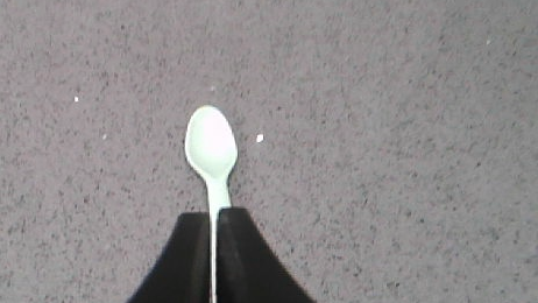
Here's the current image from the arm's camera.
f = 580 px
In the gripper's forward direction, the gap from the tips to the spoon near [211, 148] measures 22.9 centimeters.
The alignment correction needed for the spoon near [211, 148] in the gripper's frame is 0.5 centimeters right and 8.9 centimeters down.
